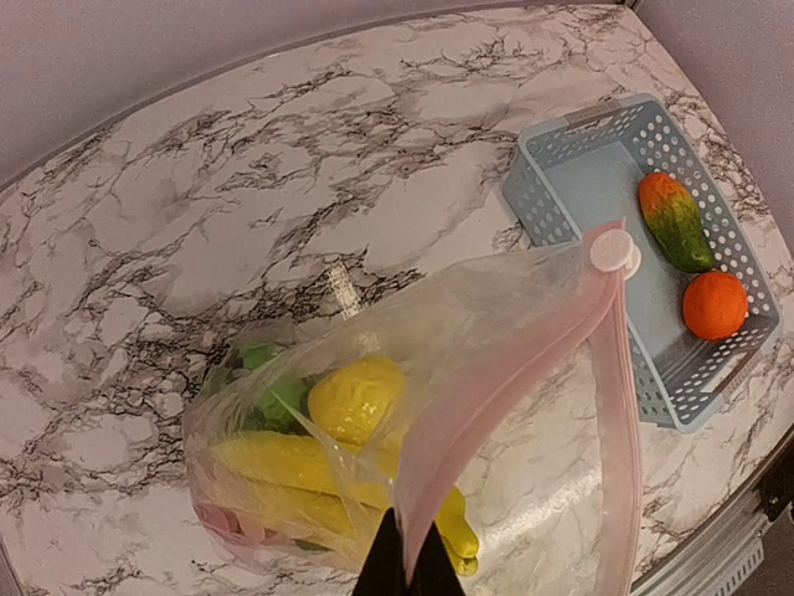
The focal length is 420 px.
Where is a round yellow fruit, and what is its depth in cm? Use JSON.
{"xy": [349, 402], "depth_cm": 25.6}
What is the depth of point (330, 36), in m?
0.436
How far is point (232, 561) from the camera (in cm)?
30.0
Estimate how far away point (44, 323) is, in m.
0.324
